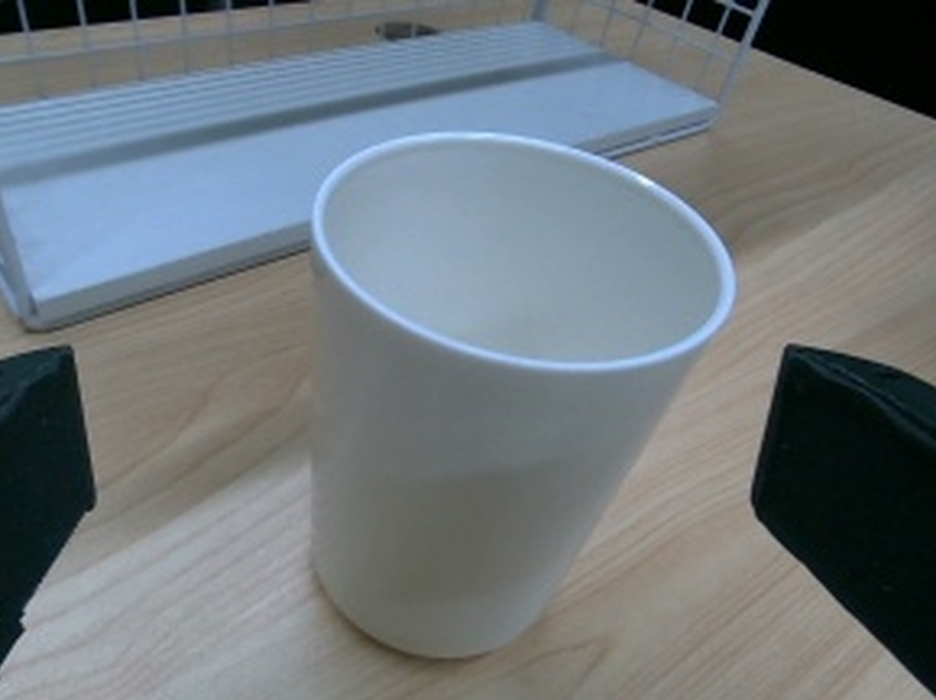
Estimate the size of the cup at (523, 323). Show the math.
True span: about 11.2 cm
Edges: (523, 137), (523, 630)
Span in pixels = 630 - 137 = 493 px
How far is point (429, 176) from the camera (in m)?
0.151
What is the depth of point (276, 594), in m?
0.181
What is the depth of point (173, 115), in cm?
33.1
